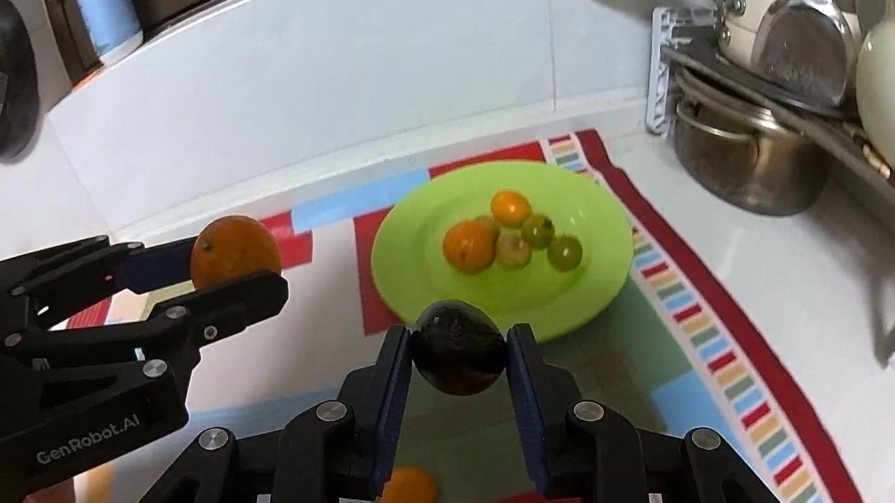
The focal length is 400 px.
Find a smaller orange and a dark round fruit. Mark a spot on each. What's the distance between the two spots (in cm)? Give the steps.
Smaller orange: pixel (411, 492), depth ≈ 18.0 cm
Dark round fruit: pixel (457, 348), depth ≈ 11.0 cm
Difference in the image plane ≈ 11.0 cm
Depth difference = 18.0 - 11.0 = 7.0 cm
Total distance = √(difference in the image plane² + depth difference²) = √(11.0² + 7.0²) = 13.0 cm
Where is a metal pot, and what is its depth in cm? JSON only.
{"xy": [764, 187], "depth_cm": 30.2}
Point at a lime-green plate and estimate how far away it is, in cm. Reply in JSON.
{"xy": [414, 275], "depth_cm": 32.5}
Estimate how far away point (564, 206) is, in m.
0.362
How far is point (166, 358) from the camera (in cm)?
8.2
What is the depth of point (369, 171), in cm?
41.5
